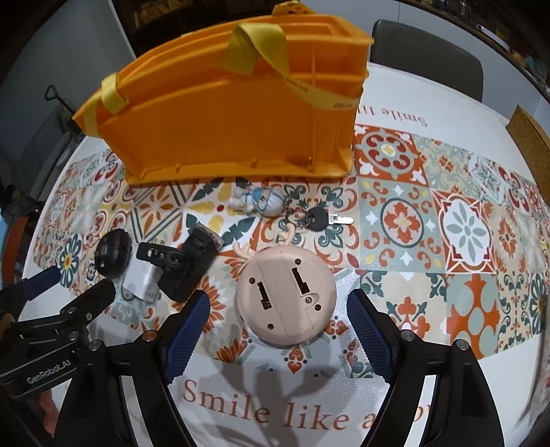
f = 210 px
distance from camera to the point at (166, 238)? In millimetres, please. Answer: around 204 millimetres
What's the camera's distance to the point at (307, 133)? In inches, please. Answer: around 6.5 inches
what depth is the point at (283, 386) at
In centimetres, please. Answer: around 13.8 centimetres
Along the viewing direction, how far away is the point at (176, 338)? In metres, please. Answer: around 0.073 metres
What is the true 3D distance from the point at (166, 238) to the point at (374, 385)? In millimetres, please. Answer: around 243 millimetres
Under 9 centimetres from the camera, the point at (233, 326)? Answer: no
